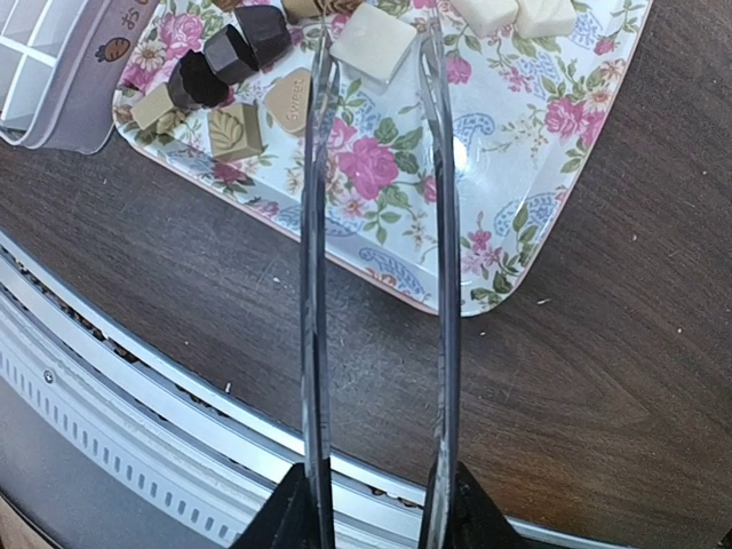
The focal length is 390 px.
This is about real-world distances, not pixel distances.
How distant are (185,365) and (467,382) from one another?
0.150 m

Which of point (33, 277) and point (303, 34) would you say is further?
point (33, 277)

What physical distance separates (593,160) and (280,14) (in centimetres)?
15.3

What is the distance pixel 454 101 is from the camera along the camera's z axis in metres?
0.152

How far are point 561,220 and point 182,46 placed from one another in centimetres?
20.6

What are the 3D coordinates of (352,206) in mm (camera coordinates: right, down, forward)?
(-8, -28, 165)

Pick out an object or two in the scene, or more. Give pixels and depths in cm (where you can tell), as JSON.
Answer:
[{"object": "tray", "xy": [515, 137], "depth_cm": 15.3}, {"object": "white divided box", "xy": [46, 69]}, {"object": "cream-white square", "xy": [375, 44], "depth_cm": 13.8}]

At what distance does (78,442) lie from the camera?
217 millimetres

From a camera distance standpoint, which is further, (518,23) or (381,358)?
(381,358)

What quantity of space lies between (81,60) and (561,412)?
0.295m

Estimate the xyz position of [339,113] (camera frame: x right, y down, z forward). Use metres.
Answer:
(-0.014, -0.068, 0.159)

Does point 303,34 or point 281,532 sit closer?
point 281,532

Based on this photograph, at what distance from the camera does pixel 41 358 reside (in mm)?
209

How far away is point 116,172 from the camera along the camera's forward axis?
0.595 ft

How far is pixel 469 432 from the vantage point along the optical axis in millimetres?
184

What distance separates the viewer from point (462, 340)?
0.178 meters

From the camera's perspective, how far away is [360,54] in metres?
0.139

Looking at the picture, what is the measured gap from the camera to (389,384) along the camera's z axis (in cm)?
18.4
